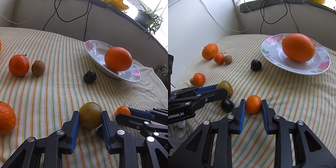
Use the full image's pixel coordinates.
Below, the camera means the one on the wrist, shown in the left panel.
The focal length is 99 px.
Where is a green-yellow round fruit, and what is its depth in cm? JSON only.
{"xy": [90, 115], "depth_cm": 11.3}
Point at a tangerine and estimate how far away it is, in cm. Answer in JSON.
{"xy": [18, 65], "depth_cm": 11.8}
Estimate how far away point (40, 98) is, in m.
0.12
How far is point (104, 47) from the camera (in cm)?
30.5
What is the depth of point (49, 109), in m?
0.12
